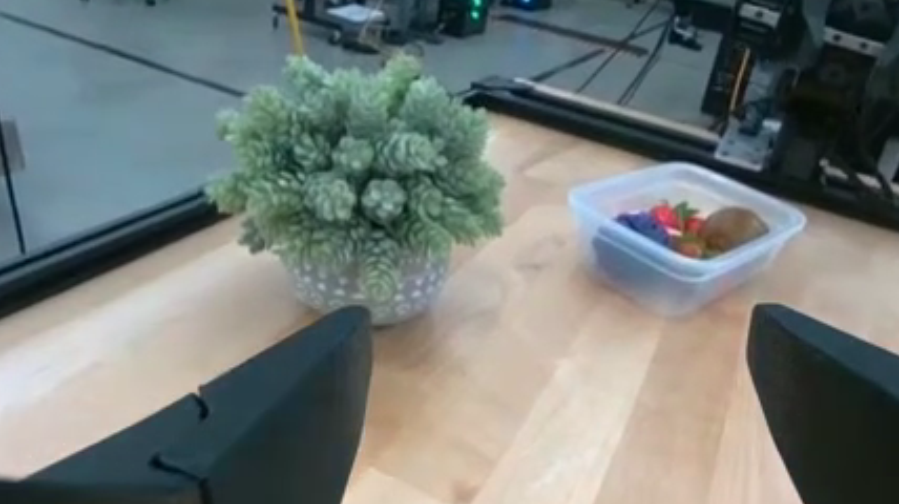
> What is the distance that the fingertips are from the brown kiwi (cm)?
42.8 cm in a straight line.
